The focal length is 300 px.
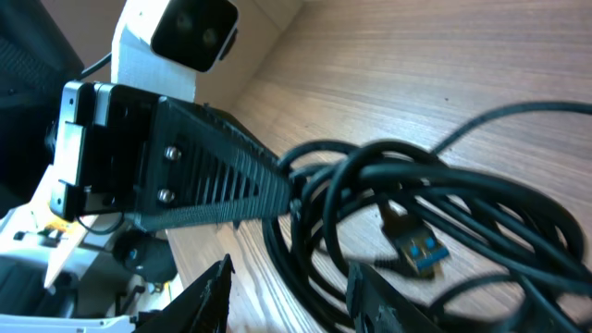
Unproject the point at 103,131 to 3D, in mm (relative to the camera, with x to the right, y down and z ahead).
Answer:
(-86, -15, 135)

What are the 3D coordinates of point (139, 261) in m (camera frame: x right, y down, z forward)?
(-1.085, 0.675, 2.104)

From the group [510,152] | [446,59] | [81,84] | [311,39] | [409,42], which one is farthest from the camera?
[311,39]

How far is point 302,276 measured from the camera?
0.135 metres

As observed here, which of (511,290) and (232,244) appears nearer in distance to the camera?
(511,290)

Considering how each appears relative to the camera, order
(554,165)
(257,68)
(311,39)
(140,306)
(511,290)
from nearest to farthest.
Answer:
1. (511,290)
2. (554,165)
3. (311,39)
4. (257,68)
5. (140,306)

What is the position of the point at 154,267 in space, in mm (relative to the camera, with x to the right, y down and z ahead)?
(-987, 726, 2119)

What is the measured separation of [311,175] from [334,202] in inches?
0.69

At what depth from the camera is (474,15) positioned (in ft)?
1.551

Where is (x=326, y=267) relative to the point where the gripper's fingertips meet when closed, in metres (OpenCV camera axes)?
(0.048, 0.112, 0.335)

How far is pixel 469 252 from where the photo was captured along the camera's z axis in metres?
0.334

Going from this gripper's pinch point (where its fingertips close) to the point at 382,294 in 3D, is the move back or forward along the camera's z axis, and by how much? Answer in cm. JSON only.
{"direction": "back", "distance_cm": 2.5}

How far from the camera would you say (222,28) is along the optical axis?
166mm

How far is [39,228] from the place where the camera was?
1.975 metres

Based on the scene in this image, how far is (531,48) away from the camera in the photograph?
1.276 ft

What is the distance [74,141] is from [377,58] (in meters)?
0.553

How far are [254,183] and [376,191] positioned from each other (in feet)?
0.166

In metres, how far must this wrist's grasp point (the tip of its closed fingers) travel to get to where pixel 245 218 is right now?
0.045

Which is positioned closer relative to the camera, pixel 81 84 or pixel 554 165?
pixel 81 84

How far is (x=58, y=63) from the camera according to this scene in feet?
0.573

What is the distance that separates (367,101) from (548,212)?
1.544 feet

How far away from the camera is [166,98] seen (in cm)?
14.0

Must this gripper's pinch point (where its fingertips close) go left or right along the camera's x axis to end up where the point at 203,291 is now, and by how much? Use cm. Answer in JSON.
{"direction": "left", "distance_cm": 2.1}

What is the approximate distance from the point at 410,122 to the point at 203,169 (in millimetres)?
401

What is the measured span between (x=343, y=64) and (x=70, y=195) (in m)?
0.598

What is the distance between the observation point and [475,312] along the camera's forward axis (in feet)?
1.005

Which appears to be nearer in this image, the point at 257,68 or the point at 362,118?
the point at 362,118
